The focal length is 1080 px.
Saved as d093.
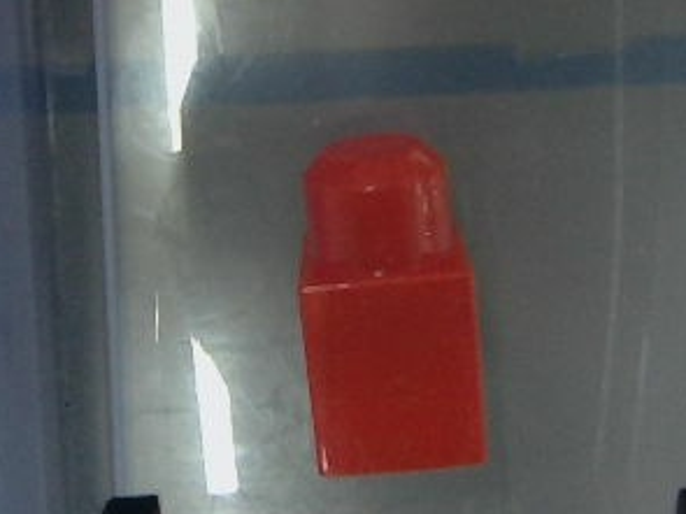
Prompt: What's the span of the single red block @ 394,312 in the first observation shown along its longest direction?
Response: roughly 6.2 centimetres

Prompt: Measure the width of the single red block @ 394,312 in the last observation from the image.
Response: roughly 3.1 centimetres

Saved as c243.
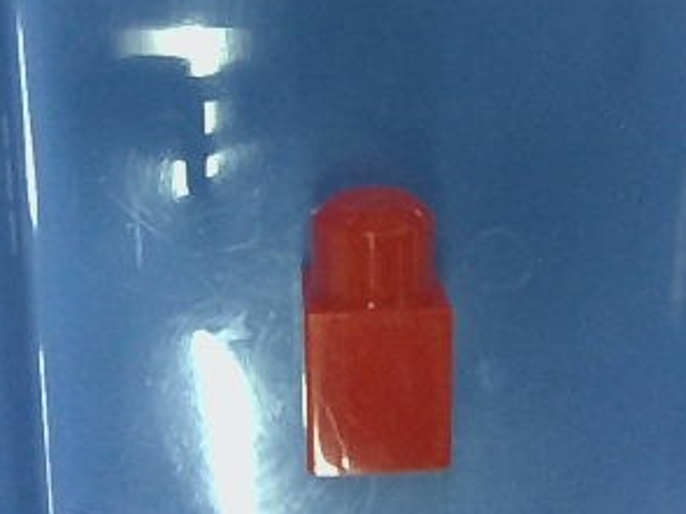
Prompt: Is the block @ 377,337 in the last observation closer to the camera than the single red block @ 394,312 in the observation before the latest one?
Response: no

